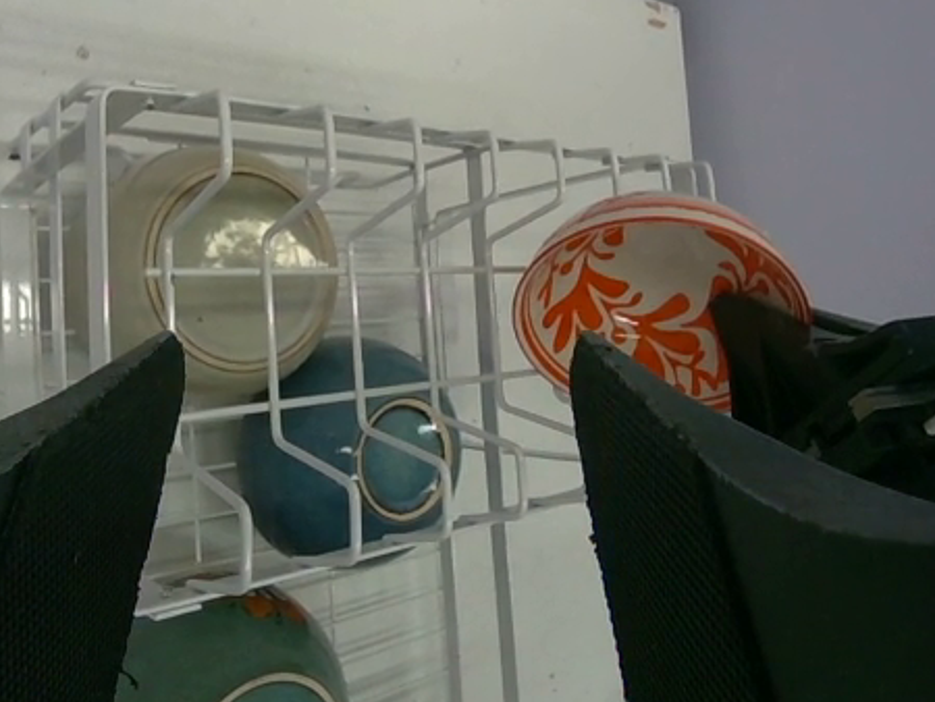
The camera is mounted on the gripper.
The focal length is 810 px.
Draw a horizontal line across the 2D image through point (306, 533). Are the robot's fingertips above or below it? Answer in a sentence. In the 2D image, the robot's fingertips are above point (306, 533).
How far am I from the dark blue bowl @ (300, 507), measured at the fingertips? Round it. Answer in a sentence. I estimate 0.31 m.
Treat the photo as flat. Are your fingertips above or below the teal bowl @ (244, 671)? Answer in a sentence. The fingertips appear above the teal bowl @ (244, 671) in the photo.
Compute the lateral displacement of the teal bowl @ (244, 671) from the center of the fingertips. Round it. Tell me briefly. About 0.07 m left, I think.
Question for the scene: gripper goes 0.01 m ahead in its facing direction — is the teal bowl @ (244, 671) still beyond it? Yes
